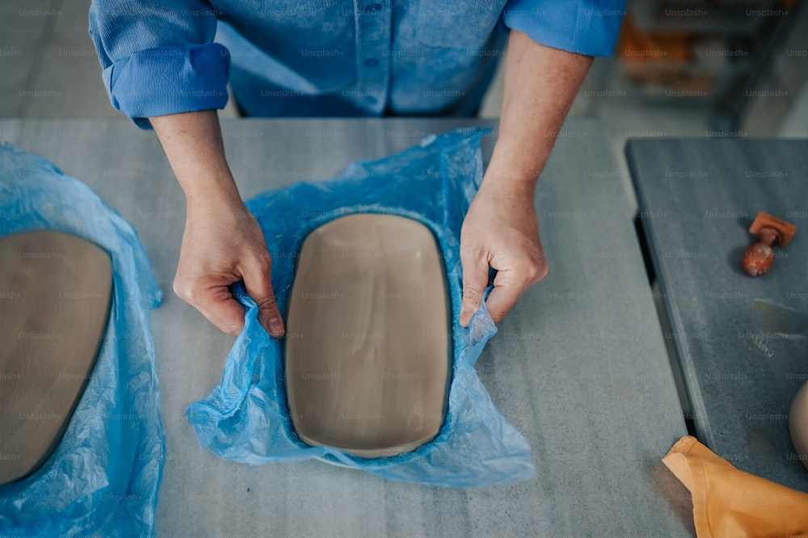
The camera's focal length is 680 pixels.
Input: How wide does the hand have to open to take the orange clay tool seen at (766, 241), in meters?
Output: 0.038m
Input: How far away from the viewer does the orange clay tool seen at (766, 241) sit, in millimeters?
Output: 662mm
